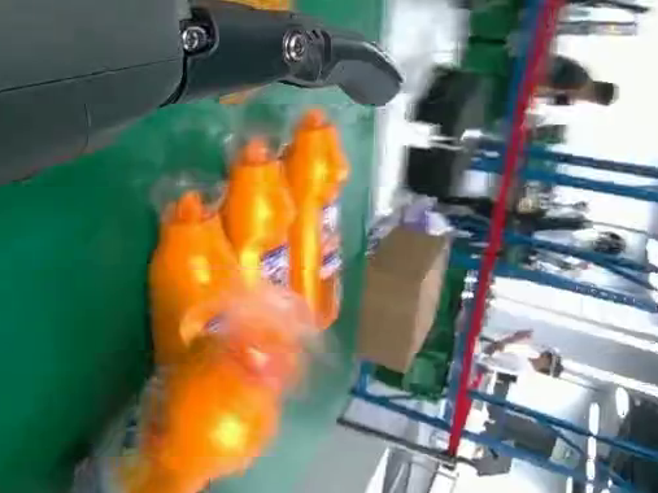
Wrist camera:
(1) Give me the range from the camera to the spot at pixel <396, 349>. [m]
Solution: I'd say 1.057 meters.
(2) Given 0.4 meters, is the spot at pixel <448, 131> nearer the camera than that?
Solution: no
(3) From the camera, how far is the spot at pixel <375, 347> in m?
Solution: 1.062 meters or so.
